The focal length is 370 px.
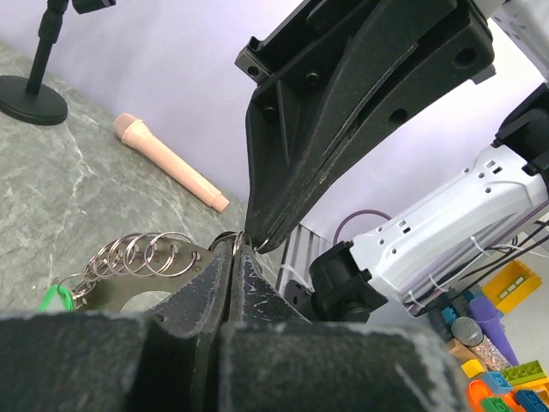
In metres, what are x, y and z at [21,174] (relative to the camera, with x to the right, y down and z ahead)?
(-0.314, -0.039, 0.438)

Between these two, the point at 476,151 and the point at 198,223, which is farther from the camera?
the point at 476,151

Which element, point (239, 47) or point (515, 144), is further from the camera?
point (239, 47)

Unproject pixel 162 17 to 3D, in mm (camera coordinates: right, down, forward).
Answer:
(-193, -323, 623)

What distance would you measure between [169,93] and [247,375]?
0.712m

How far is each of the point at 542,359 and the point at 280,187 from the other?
987 millimetres

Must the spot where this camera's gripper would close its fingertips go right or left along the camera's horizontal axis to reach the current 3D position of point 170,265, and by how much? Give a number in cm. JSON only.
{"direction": "left", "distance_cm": 3.4}

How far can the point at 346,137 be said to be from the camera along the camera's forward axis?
159 millimetres

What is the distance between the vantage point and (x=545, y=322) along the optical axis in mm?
820

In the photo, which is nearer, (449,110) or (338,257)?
(338,257)

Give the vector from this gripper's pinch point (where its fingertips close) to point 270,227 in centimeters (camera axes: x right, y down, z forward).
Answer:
(1.4, -1.0, 0.8)

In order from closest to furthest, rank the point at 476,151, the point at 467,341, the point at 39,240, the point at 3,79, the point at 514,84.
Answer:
the point at 39,240
the point at 3,79
the point at 514,84
the point at 476,151
the point at 467,341

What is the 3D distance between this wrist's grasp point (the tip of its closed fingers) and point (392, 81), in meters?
0.094

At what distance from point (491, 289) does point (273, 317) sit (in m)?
0.885

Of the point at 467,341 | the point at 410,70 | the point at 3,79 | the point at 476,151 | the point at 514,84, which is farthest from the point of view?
the point at 467,341

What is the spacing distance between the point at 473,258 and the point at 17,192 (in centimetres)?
73.8

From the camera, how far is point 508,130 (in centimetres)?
39.2

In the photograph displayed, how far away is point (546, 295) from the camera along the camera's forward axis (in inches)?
31.28

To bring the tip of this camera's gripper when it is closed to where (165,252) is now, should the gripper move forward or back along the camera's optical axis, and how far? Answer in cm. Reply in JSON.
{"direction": "forward", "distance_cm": 2.5}

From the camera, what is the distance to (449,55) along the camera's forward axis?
0.147m

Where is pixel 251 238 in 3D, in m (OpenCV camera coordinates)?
(-0.010, 0.014, 0.158)

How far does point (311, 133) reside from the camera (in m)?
0.154

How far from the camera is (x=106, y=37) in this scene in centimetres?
65.1

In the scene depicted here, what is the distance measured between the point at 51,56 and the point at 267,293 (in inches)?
31.06

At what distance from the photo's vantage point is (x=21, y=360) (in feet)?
0.098

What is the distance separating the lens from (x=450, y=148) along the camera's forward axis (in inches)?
25.78

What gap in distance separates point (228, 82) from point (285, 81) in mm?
515
